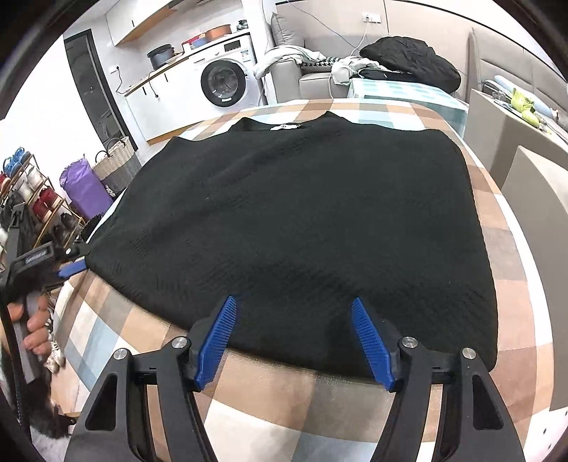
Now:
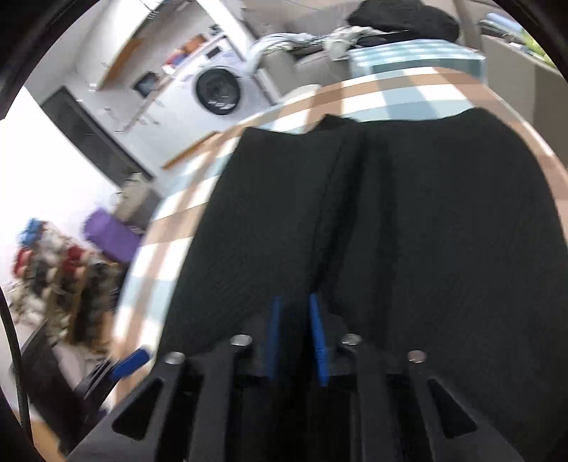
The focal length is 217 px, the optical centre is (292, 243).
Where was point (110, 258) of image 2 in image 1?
[77, 212]
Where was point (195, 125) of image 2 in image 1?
[191, 110]
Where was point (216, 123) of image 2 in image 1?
[211, 111]
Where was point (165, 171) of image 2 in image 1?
[149, 145]
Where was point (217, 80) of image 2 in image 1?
[226, 73]
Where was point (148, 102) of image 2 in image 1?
[158, 74]
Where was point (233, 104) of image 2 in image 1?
[232, 98]
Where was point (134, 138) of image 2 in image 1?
[132, 103]
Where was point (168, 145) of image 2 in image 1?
[160, 121]
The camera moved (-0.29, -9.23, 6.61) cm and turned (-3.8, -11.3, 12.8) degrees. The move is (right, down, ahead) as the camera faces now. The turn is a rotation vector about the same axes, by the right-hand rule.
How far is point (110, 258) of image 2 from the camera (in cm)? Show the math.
Same point in image 1: (77, 212)
Lens distortion: too large to triangulate
Depth ≈ 111.4 cm
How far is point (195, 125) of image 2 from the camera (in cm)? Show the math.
Same point in image 1: (191, 110)
Lens distortion: too large to triangulate
Depth ≈ 181.9 cm
